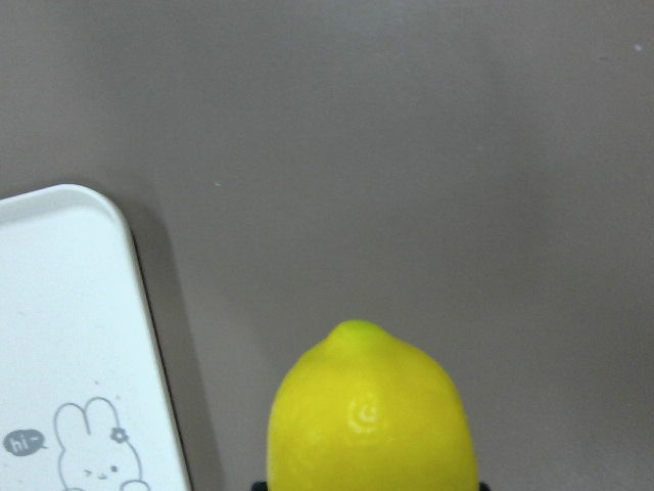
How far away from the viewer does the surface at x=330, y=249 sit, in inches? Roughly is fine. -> Approx. 10 inches
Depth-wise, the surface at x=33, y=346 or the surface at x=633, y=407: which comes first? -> The surface at x=633, y=407
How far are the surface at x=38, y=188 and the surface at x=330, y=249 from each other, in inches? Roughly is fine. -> Approx. 7 inches
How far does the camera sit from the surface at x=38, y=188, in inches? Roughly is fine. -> Approx. 11 inches
